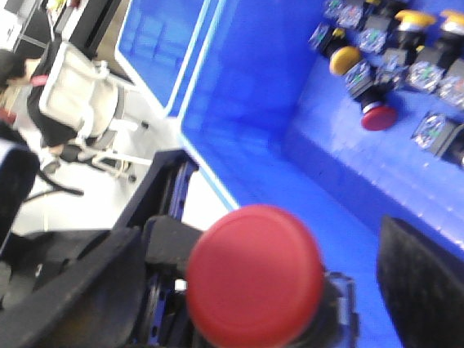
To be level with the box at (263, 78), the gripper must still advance 42 cm.
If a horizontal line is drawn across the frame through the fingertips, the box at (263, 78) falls above it.
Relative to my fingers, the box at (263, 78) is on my right.
